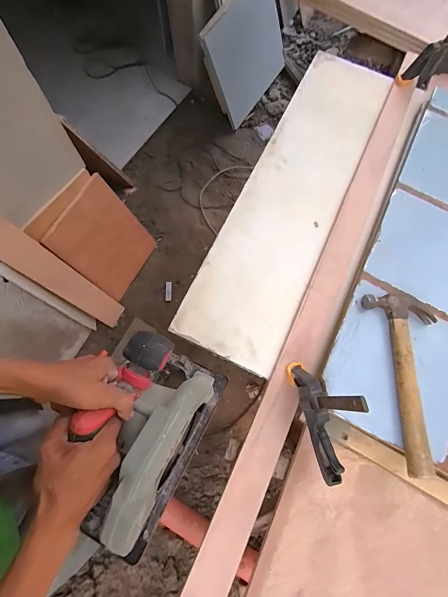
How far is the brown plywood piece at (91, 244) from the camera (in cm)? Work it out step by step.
Edges: (66, 208), (141, 268)
Real size ≈ 35.5 cm
Apparent size = sqrt((141 - 66)^2 + (268 - 208)^2) = 96 px
Focal length ≈ 330 px
Distance from the camera = focal length * real size / apparent size = 330 * 35.5 / 96 = 122.0 cm
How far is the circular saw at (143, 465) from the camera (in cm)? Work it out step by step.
Edges: (180, 355), (84, 534)
Real size ≈ 29.7 cm
Apparent size = sqrt((180 - 84)^2 + (534 - 355)^2) = 203 px
Distance from the camera = focal length * real size / apparent size = 330 * 29.7 / 203 = 48.3 cm
